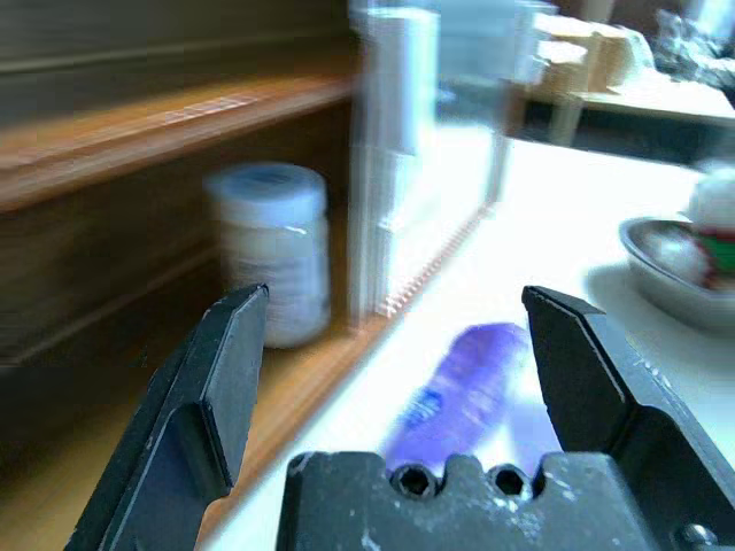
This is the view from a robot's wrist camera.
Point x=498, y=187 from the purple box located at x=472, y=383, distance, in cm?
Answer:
About 34.3 cm.
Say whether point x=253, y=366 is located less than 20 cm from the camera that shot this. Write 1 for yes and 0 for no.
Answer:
1
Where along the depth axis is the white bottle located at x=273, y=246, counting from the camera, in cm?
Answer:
About 24.4 cm.
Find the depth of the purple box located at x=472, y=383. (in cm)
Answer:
About 22.0 cm.
